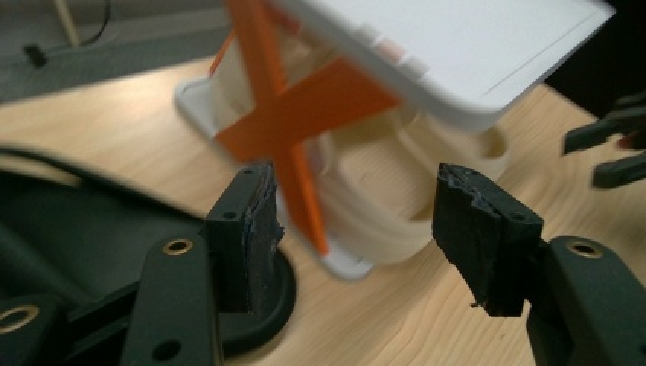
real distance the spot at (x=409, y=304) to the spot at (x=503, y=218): 20 centimetres
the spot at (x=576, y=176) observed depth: 40 centimetres
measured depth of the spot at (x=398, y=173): 27 centimetres
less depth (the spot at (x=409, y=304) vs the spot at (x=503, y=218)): The spot at (x=503, y=218)
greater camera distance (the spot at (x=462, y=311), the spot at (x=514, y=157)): The spot at (x=514, y=157)
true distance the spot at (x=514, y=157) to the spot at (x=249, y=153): 32 centimetres
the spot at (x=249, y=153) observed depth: 26 centimetres
